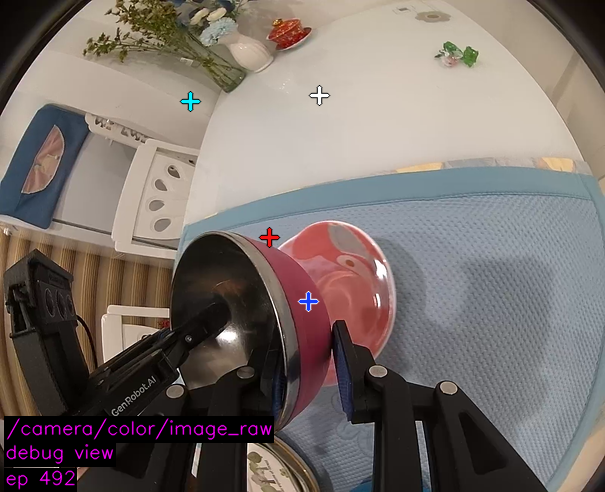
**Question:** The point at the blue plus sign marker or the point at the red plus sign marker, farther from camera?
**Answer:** The point at the red plus sign marker.

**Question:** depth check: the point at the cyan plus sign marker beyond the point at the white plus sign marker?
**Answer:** Yep.

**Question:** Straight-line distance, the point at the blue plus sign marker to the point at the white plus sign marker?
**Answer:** 38.9 cm.

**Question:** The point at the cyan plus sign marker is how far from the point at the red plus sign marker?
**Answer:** 59.2 cm.

